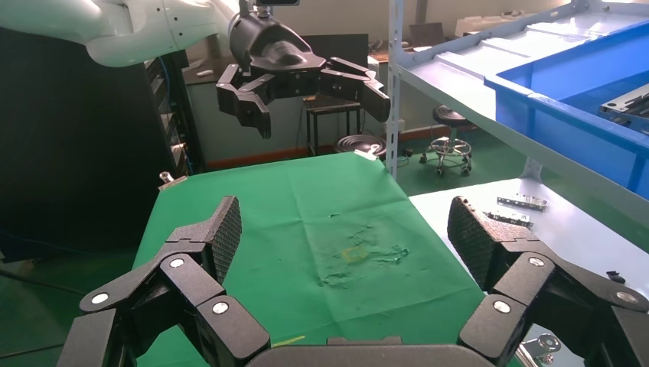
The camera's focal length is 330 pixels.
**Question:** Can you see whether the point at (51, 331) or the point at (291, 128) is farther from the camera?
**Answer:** point at (291, 128)

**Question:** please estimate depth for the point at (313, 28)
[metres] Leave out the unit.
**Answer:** 2.44

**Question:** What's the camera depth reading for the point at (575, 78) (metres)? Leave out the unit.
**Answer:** 0.44

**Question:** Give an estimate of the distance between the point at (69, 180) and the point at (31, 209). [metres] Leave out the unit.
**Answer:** 0.25

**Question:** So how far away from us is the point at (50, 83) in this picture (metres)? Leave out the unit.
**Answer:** 1.42

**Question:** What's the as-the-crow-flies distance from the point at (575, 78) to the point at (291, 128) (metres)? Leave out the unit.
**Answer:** 2.29

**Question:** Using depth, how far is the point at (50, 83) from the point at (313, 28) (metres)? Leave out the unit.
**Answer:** 1.66

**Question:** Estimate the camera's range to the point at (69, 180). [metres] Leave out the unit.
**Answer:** 1.65

